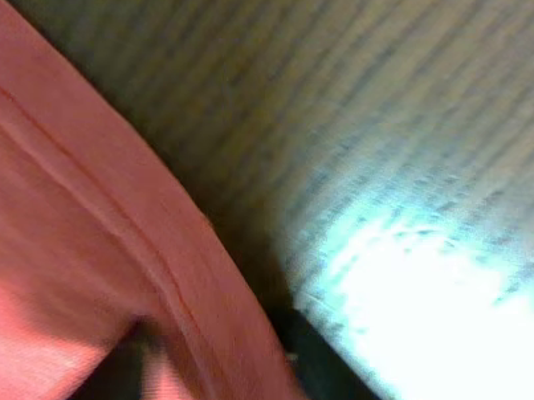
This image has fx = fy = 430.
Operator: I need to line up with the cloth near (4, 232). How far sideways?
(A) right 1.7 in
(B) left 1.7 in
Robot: B
